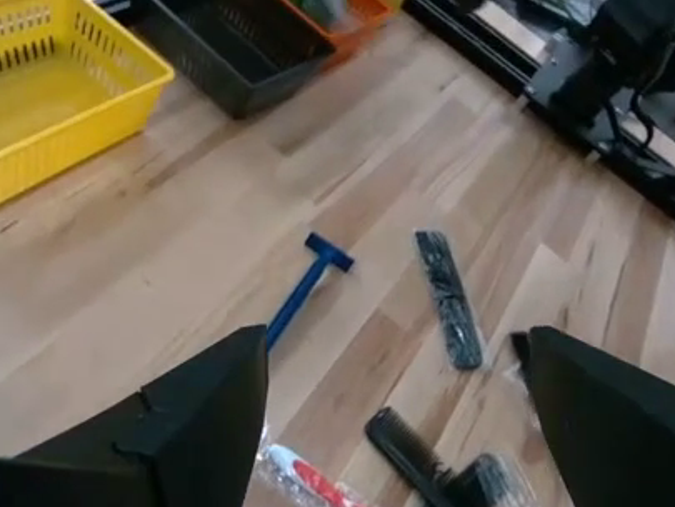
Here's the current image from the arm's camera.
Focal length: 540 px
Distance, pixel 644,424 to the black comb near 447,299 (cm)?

about 37.0 centimeters

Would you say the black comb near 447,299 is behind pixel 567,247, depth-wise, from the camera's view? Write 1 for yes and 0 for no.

0

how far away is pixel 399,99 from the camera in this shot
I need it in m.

about 0.575 meters

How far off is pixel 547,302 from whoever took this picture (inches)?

about 19.0 inches

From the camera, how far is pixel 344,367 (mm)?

about 370 millimeters

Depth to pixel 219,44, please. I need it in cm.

about 50.8 centimeters

